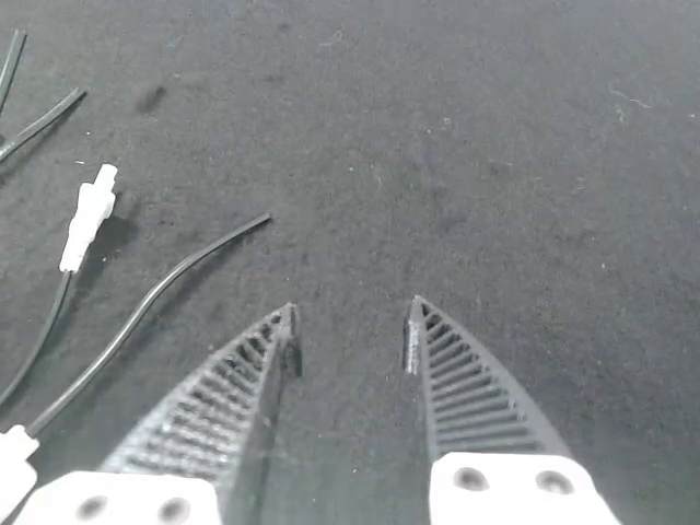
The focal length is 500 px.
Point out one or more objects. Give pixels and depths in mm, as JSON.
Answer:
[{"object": "plug", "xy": [86, 213], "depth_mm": 235}]

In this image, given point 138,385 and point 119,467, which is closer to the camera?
point 119,467

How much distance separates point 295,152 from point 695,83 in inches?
9.06

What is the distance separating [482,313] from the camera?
21.0 cm

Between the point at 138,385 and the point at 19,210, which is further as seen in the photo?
the point at 19,210

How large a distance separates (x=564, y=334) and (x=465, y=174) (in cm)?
9.0

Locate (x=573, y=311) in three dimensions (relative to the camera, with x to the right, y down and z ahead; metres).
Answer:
(0.097, 0.024, 0.210)

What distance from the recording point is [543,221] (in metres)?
0.233

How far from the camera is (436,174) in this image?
0.249 metres

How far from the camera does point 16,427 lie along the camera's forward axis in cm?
19.3

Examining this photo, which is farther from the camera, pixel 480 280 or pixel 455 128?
pixel 455 128

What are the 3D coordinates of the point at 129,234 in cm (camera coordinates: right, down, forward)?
(-10.2, -1.0, 23.7)

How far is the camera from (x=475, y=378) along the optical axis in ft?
0.340

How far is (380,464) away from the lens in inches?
7.12

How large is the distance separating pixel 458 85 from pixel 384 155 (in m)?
0.067

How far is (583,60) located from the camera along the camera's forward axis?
290 mm

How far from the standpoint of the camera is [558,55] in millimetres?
292

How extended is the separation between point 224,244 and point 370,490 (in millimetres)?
123
